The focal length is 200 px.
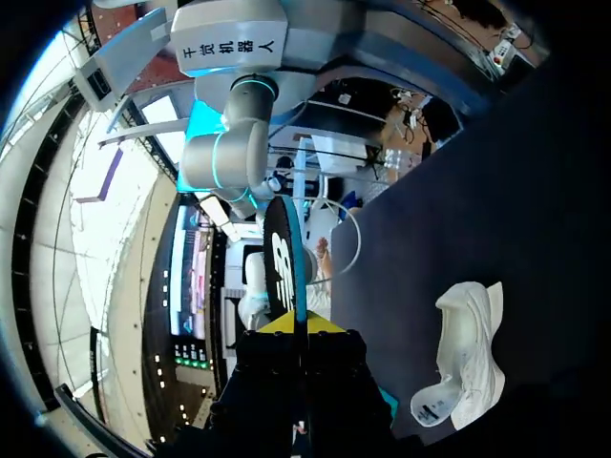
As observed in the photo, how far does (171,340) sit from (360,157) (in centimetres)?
695.6

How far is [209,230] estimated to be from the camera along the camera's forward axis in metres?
5.690

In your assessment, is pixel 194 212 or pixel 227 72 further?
pixel 194 212

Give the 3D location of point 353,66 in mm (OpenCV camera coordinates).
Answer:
(152, -508, 440)

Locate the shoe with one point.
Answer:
(466, 348)

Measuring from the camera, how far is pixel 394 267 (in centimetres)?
52.9

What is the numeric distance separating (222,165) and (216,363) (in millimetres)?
7014

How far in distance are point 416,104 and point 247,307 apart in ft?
6.145

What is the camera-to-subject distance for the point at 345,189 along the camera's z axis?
2.822 m

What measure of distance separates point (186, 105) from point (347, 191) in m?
2.594

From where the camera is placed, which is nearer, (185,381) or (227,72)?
(227,72)

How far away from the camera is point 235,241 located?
606.5cm

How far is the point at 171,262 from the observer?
5.151 metres

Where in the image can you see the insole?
(282, 262)

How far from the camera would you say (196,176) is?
0.356 m

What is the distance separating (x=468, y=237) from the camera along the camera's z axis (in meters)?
0.287

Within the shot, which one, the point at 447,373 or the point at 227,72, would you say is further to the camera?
the point at 227,72

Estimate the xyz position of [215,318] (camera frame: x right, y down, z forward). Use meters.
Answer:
(-2.764, 2.643, 5.512)

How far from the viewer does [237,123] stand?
1.191 feet
